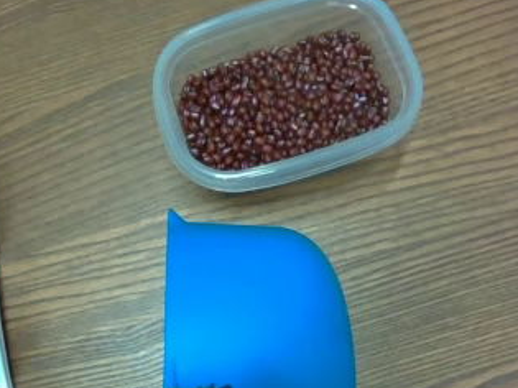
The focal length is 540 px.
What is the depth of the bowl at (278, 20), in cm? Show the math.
Actual span ≈ 16.1 cm
Edge pixels: (159, 129), (410, 49)
Span in the image = √((410 − 159)² + (129 − 49)²) = 263 px
Depth = focal length × actual span ÷ span in the image = 540 × 16.1 ÷ 263 = 33.1 cm
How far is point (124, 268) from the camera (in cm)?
38.7
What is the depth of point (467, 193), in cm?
37.1
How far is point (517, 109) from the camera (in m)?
0.382
